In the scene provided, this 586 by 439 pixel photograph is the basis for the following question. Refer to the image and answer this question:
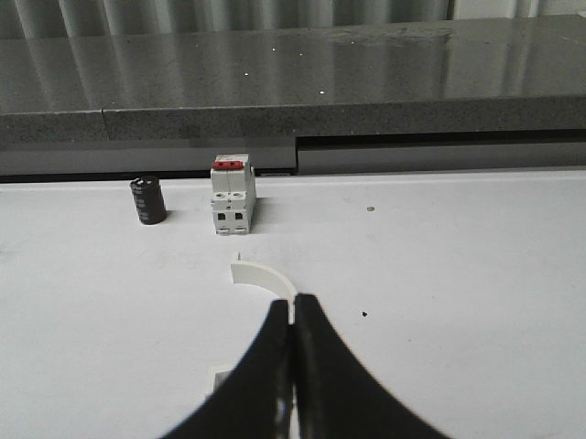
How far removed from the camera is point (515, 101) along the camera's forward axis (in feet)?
1.656

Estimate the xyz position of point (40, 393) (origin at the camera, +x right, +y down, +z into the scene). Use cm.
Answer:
(-17.1, 12.7, 31.2)

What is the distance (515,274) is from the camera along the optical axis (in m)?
0.395

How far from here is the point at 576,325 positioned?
1.119 feet

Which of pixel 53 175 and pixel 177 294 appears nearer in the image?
pixel 177 294

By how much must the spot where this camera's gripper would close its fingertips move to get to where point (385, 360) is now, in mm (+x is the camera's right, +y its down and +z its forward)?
(65, 76, 205)

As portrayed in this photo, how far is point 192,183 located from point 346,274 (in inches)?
10.31

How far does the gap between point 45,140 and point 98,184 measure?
80 millimetres

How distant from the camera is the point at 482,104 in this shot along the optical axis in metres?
0.509

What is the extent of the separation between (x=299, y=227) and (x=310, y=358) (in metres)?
0.394

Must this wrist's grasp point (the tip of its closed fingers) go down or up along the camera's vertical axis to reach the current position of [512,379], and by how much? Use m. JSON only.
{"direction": "down", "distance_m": 0.081}

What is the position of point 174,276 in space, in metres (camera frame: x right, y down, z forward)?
(-0.107, 0.063, 0.417)

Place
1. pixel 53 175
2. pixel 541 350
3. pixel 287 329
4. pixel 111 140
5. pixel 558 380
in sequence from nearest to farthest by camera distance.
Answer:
1. pixel 287 329
2. pixel 558 380
3. pixel 541 350
4. pixel 111 140
5. pixel 53 175

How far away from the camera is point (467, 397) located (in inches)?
11.53

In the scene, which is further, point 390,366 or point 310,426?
point 390,366

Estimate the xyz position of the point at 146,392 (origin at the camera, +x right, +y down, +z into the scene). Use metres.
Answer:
(-0.098, 0.125, 0.309)

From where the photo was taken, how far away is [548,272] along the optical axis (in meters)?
0.396

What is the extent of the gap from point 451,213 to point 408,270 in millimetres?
115

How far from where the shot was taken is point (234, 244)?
45.6 cm

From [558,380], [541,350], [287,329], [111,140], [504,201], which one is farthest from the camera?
[111,140]

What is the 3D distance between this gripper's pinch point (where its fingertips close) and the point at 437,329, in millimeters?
260

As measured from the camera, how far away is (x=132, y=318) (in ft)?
1.220

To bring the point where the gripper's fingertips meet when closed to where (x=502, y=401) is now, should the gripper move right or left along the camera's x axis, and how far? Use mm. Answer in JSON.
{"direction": "right", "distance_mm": 131}

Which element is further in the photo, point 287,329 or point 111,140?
point 111,140

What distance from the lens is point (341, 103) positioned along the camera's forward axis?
0.520 metres

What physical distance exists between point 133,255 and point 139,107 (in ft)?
0.635

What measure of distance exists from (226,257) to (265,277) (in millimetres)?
65
